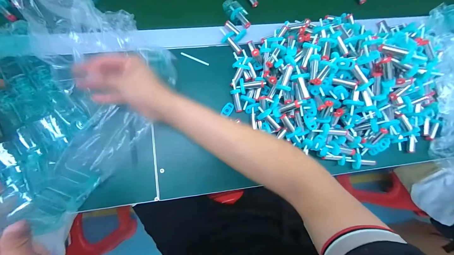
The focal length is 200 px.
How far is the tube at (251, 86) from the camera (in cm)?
39.8
